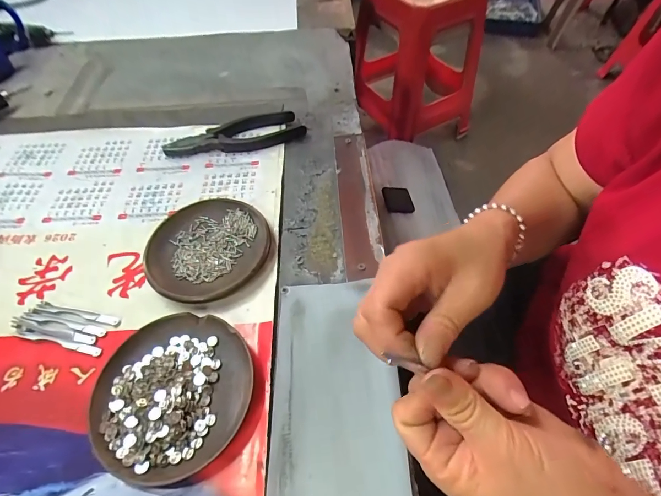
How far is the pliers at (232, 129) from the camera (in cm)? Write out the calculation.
Edge pixels: (163, 153), (303, 125)
True size parallel to the image plane: about 17.1 cm
Size in pixels = sqrt((303 - 163)^2 + (153 - 125)^2) = 143 px
Focal length: about 370 px
Distance = focal length * true size / size in pixels = 370 * 17.1 / 143 = 44.2 cm
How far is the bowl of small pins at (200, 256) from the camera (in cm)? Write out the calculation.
Edge pixels: (143, 251), (270, 250)
True size parallel to the image plane: about 12.0 cm
Size in pixels = sqrt((270 - 143)^2 + (251 - 250)^2) = 127 px
Distance = focal length * true size / size in pixels = 370 * 12.0 / 127 = 35.0 cm
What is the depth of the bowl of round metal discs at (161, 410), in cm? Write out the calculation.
Edge pixels: (171, 314), (171, 484)
True size parallel to the image plane: about 12.6 cm
Size in pixels = 484 - 314 = 170 px
Distance = focal length * true size / size in pixels = 370 * 12.6 / 170 = 27.4 cm
